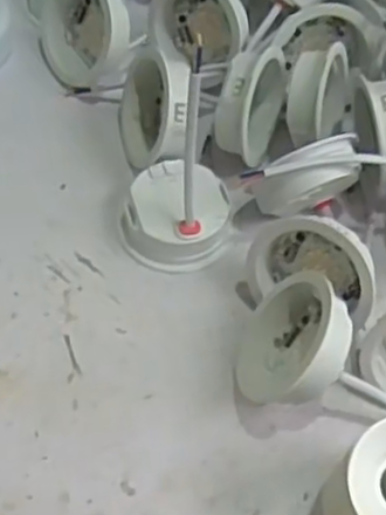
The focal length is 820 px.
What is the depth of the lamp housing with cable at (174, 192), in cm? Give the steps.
Opposite edges: (200, 44), (131, 254)
Real span ≈ 12.1 cm
Span in pixels = sqrt((200 - 131)^2 + (254 - 44)^2) = 221 px
Depth = focal length * real span / span in pixels = 820 * 12.1 / 221 = 44.9 cm
